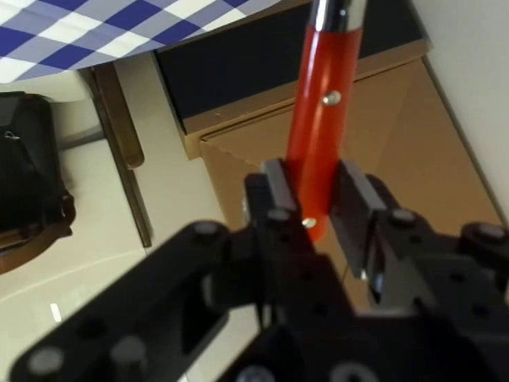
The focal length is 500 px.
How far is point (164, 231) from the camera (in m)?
1.331
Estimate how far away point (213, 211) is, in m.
1.332
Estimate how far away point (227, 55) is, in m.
1.049
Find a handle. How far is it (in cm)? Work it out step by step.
Pixel: (329, 57)
Endpoints: (291, 127), (342, 135)
Size in the image = sqrt((342 - 291)^2 + (135 - 127)^2) = 52 px
Actual size ≈ 1.5 cm
Distance = focal length * actual size / size in the image = 500 * 1.5 / 52 = 14.4 cm
